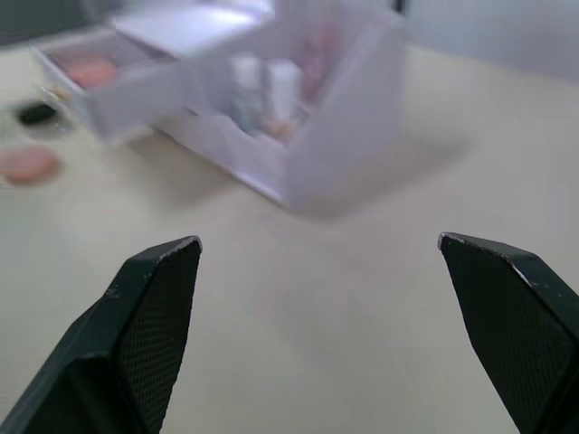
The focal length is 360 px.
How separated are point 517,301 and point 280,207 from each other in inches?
11.23

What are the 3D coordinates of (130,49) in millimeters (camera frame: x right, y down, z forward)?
(-178, -183, 394)

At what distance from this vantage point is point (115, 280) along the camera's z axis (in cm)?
6.7

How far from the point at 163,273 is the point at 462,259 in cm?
7.2

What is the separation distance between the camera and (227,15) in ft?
1.38

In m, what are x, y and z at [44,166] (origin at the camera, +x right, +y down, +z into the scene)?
(-0.272, -0.051, 0.391)

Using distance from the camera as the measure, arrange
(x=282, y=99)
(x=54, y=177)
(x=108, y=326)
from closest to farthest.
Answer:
(x=108, y=326)
(x=282, y=99)
(x=54, y=177)

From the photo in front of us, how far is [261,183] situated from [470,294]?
284mm

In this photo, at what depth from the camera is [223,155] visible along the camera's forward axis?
379 millimetres

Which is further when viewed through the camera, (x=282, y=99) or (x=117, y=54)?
(x=117, y=54)

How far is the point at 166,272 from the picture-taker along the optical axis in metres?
0.07

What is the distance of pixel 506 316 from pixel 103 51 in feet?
1.53

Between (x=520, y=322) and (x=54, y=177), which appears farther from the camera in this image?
(x=54, y=177)

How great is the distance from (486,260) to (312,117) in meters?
0.26

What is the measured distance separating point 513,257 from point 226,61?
0.34m

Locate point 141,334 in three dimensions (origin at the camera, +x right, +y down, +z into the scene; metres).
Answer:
(-0.026, 0.022, 0.063)

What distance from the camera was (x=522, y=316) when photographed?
6.7 centimetres

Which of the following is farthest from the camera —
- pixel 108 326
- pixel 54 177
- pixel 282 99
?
pixel 54 177

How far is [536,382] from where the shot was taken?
6.3cm

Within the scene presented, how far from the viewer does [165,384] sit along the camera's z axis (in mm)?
72

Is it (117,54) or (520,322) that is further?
(117,54)

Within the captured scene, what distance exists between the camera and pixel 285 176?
1.068 feet

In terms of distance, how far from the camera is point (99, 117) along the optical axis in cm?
30.8
